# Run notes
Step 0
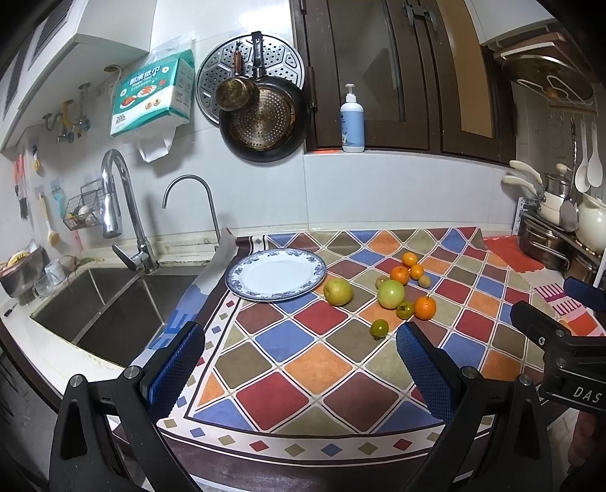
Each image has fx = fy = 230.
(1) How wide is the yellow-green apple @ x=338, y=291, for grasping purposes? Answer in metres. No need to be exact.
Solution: roughly 0.05 metres
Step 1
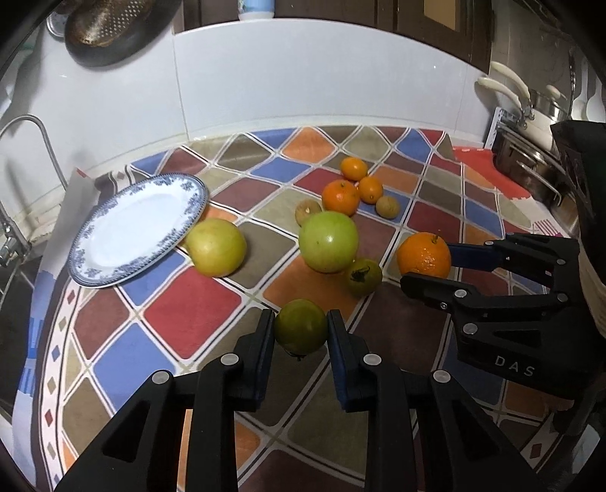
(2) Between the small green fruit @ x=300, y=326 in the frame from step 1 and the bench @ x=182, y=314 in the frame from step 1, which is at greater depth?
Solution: the bench
